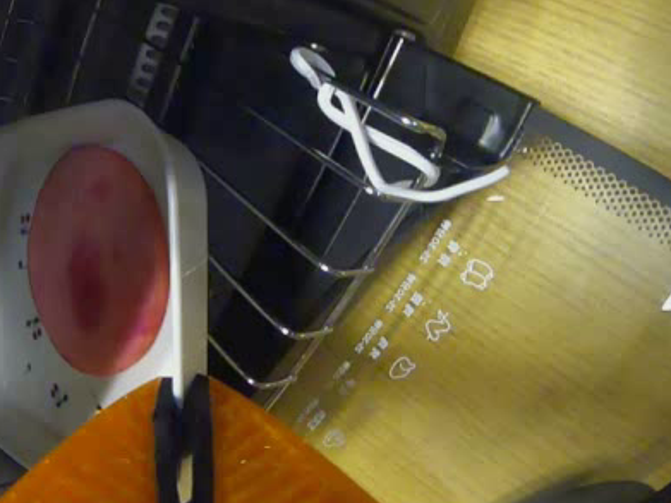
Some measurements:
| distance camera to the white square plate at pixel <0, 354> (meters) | 0.192 |
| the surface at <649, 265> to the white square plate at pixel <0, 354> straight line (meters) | 0.231 |
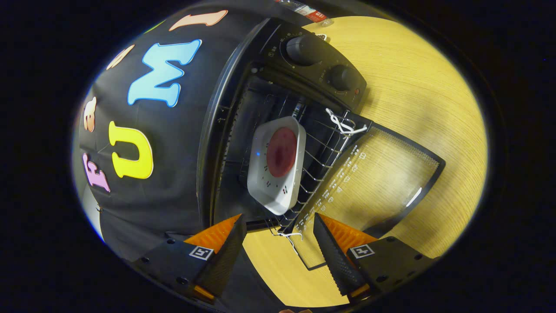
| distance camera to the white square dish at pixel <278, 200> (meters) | 0.209 |
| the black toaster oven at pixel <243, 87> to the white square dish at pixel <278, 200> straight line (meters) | 0.181 |
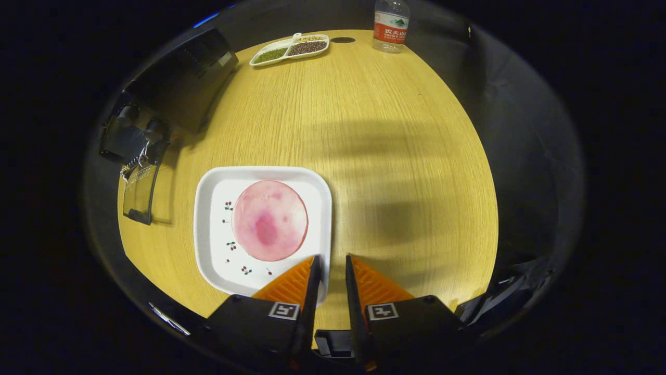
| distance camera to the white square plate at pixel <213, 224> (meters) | 0.147 |
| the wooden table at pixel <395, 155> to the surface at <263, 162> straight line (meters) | 0.136 |
